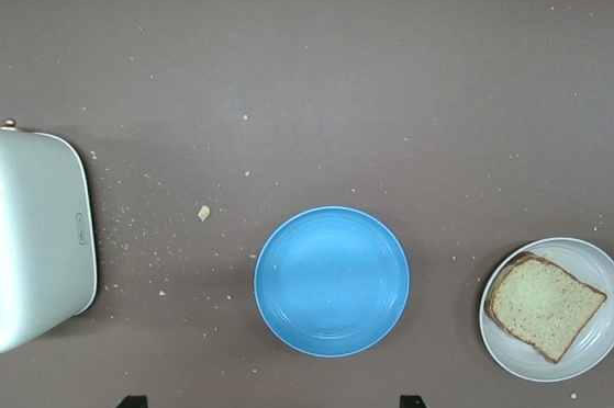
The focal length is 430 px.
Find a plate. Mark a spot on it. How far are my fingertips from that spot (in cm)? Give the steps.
Where the fingertips would meet: pixel (275, 404), depth ≈ 16.4 cm
Plate: pixel (332, 271), depth ≈ 55.8 cm
Forward = object depth − fingertip depth = 55.8 − 16.4 = 39.4 cm
Right of the fingertips ≈ 4.9 cm
Down from the fingertips ≈ -2.6 cm
Total distance = √(forward² + right² + down²) = √(39.4² + 4.9² + (-2.6)²) = 39.8 cm
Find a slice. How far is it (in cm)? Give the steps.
Position in the image: (538, 302)
Opposite edges: (517, 337), (564, 269)
Size in pixels = √((564 − 517)² + (337 − 269)²) = 83 px
Actual size ≈ 10.7 cm
Depth = focal length × actual size ÷ size in pixels = 430 × 10.7 ÷ 83 = 55.4 cm
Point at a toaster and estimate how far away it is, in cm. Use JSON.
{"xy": [21, 260], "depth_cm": 39.9}
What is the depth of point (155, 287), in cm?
56.2
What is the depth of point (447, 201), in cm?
55.4
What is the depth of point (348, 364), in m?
0.58
